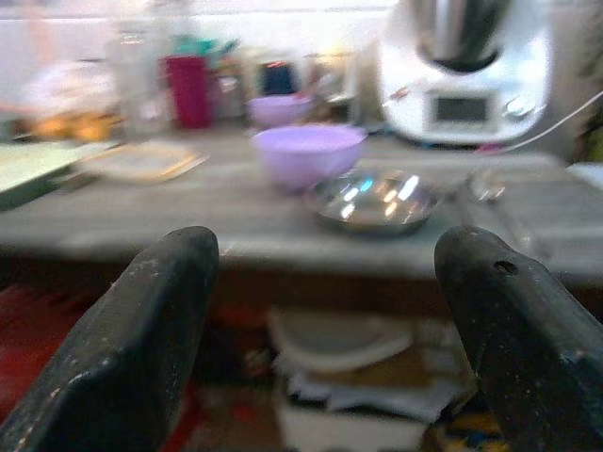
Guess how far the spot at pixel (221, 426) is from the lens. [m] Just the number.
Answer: 0.929
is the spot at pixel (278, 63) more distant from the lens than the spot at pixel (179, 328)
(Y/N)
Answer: Y
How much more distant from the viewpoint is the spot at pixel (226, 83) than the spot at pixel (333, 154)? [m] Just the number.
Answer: 0.469
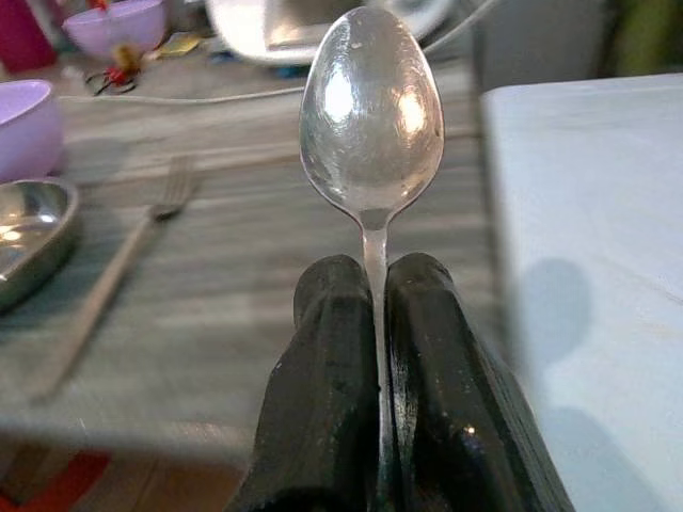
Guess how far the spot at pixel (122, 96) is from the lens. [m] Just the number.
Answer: 0.495
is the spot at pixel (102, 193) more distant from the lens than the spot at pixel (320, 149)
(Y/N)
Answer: Y
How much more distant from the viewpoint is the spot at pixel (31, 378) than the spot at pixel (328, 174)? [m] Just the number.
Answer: 0.068
